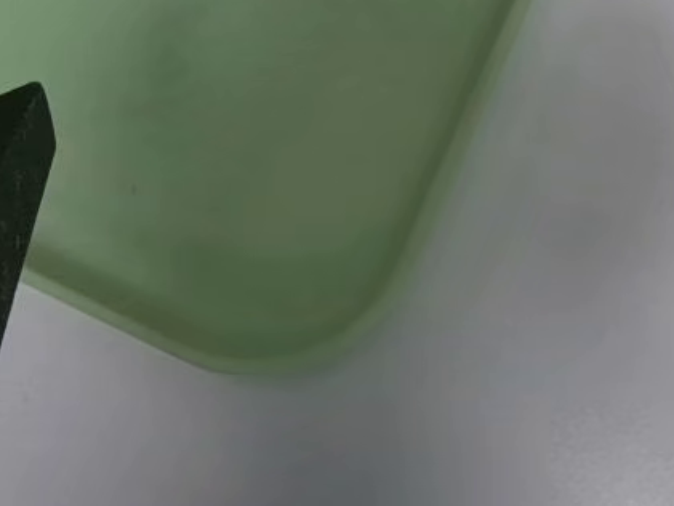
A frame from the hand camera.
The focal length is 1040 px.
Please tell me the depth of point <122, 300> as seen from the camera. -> 22.4 centimetres
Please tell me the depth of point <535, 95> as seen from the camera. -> 21.6 centimetres
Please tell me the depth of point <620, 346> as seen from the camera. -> 21.2 centimetres
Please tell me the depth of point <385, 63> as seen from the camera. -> 21.9 centimetres
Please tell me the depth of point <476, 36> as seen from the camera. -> 21.6 centimetres
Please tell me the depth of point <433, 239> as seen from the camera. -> 21.7 centimetres
